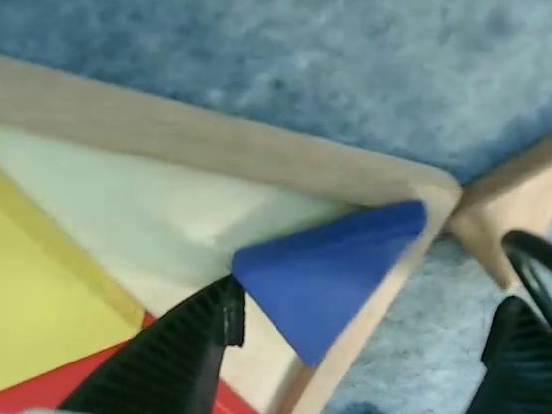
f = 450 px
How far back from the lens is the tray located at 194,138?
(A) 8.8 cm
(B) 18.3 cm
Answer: (A)
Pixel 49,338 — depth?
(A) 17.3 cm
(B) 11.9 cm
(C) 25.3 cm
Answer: (B)
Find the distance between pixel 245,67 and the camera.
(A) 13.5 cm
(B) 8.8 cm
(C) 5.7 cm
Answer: (B)
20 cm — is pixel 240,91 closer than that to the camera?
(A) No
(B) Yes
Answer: (B)
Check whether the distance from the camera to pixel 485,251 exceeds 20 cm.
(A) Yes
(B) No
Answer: (B)
